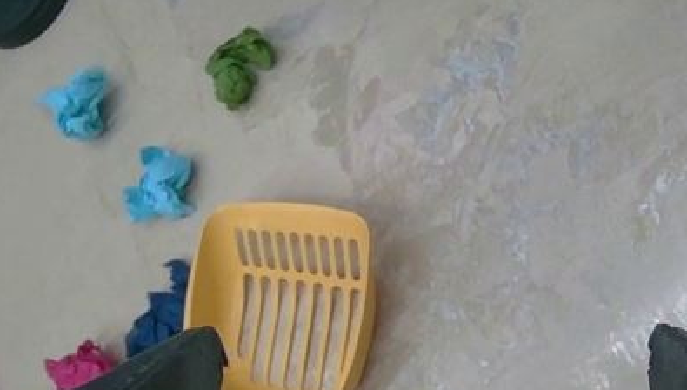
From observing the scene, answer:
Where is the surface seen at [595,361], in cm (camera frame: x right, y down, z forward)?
(11.2, 7.4, 32.2)

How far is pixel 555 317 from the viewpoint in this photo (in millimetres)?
335

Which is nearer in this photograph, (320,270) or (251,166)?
(320,270)

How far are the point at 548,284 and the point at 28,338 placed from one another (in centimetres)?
33.8

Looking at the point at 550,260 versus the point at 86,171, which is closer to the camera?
the point at 550,260

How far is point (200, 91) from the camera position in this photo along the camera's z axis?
0.469 m

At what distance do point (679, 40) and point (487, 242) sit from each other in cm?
12.7

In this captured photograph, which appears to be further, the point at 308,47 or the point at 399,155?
the point at 308,47

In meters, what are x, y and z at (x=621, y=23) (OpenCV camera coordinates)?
(0.131, -0.080, 0.347)

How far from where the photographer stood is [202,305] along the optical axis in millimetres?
408

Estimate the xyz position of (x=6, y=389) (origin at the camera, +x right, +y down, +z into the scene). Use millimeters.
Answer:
(-214, 125, 501)

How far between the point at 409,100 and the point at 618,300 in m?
0.149

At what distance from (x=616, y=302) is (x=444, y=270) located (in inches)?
3.35

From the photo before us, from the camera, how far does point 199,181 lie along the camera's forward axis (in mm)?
455

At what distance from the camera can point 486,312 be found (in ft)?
1.153

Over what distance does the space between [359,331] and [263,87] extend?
16.3 cm

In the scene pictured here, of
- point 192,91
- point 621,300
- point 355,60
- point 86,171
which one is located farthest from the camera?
point 86,171

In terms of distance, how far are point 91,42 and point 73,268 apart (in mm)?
149

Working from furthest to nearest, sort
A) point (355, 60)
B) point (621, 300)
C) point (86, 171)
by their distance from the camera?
1. point (86, 171)
2. point (355, 60)
3. point (621, 300)

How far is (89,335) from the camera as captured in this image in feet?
1.555

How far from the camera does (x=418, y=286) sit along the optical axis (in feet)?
1.220

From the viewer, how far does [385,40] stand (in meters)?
0.411

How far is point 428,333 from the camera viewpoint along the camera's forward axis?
0.365 meters
